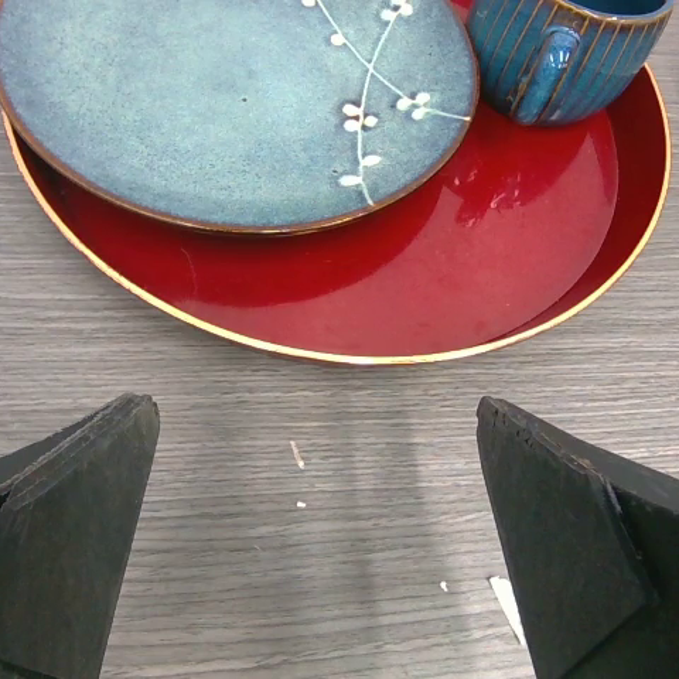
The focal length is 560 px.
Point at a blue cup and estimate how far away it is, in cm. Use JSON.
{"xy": [559, 60], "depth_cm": 22.1}
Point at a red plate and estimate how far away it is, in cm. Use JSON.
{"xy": [528, 227], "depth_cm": 25.3}
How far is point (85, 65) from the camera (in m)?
0.241
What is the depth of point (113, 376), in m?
0.206
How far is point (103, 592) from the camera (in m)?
0.115
